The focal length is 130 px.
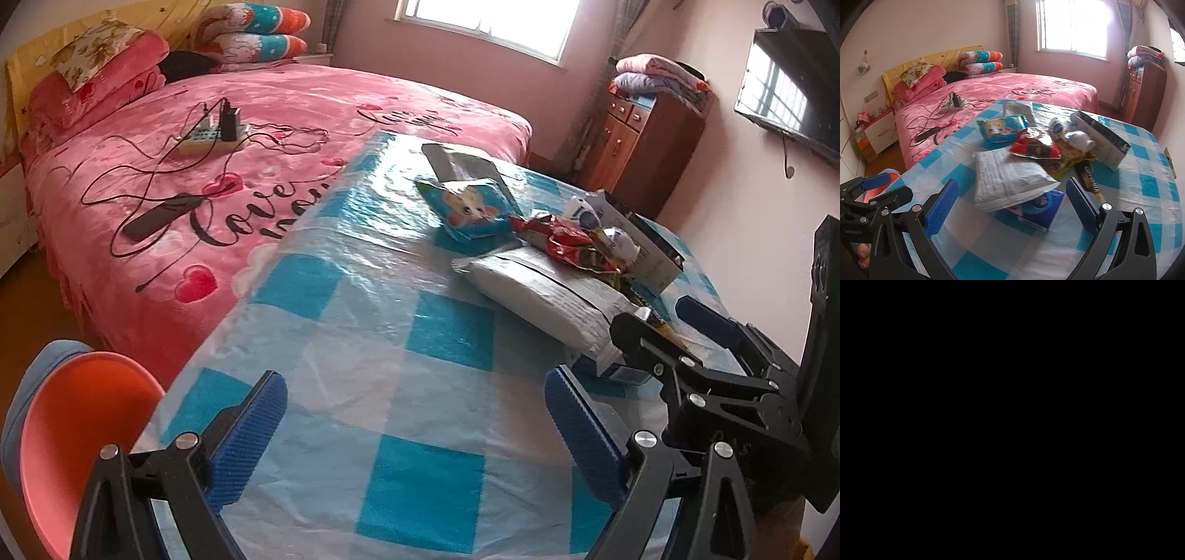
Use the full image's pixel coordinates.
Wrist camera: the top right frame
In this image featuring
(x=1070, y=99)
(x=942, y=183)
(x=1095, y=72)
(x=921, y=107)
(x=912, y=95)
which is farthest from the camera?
(x=1095, y=72)

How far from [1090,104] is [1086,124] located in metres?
0.98

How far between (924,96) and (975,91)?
2.640 ft

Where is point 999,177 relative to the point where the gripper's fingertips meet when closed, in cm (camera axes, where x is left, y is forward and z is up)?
(1.8, 2.1, -0.4)

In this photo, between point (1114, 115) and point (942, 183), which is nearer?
point (942, 183)

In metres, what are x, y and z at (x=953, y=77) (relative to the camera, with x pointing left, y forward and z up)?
(0.861, 1.609, 0.938)

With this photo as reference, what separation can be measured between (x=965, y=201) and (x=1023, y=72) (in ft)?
9.94

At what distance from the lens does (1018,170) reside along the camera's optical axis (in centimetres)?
16.1

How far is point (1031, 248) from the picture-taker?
115 millimetres

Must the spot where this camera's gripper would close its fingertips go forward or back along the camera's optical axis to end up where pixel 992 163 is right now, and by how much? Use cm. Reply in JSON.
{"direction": "forward", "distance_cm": 5.0}

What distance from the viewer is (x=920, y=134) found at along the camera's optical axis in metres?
0.53

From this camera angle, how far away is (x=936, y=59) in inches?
60.02

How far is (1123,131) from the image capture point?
289 mm

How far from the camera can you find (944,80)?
4.903 ft

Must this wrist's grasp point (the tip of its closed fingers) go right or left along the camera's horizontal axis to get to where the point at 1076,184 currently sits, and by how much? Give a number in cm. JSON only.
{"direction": "right", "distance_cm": 4.8}

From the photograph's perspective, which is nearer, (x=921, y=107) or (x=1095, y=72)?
(x=921, y=107)

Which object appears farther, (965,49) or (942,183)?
(965,49)

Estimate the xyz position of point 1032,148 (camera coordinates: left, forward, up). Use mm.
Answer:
(-27, 191, -9)

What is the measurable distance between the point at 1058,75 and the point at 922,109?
2394 mm

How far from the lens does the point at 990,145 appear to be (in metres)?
0.28

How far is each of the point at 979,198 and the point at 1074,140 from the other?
16.1 centimetres

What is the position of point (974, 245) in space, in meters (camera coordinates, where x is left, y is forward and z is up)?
(0.047, 0.118, -0.122)

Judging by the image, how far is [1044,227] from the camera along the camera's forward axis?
11.4cm

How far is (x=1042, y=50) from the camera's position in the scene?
2.19m

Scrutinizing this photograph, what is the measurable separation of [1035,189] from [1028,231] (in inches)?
2.22

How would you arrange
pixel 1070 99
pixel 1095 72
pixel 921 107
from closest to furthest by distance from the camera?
pixel 1070 99
pixel 921 107
pixel 1095 72

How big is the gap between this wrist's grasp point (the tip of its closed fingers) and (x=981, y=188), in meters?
0.04
